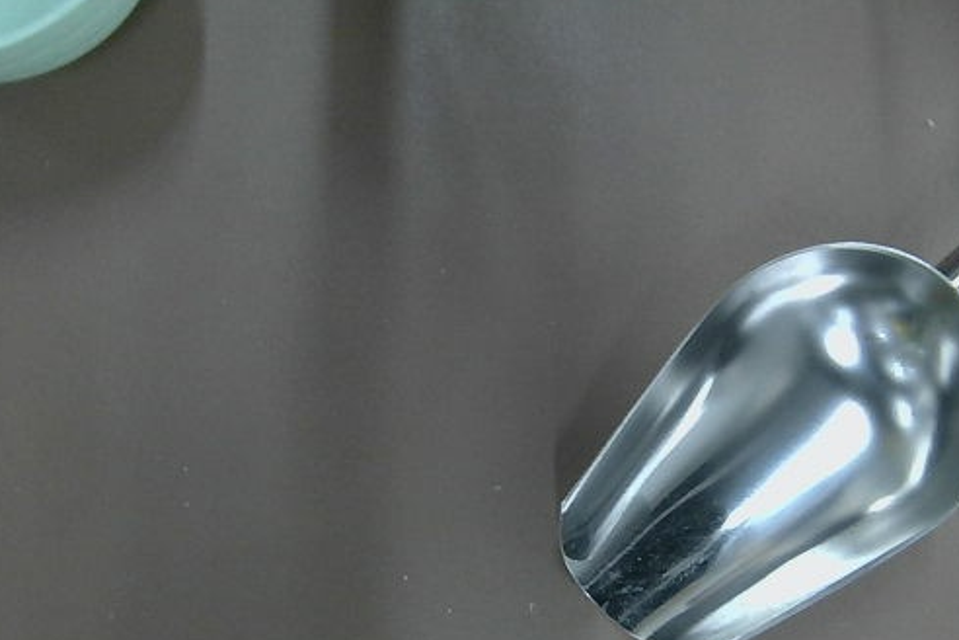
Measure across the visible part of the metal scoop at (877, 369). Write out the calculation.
Physical size: about 9.2 cm
Edge pixels: (807, 250), (958, 505)
Apparent size = sqrt((958 - 807)^2 + (505 - 250)^2) = 296 px
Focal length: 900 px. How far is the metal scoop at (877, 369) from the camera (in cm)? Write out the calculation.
Distance = focal length * physical size / apparent size = 900 * 9.2 / 296 = 28.0 cm
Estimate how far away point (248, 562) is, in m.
0.305
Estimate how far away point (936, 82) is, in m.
0.329
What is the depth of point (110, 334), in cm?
30.7
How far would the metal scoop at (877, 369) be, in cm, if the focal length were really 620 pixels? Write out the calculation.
Distance = focal length * physical size / apparent size = 620 * 9.2 / 296 = 19.3 cm
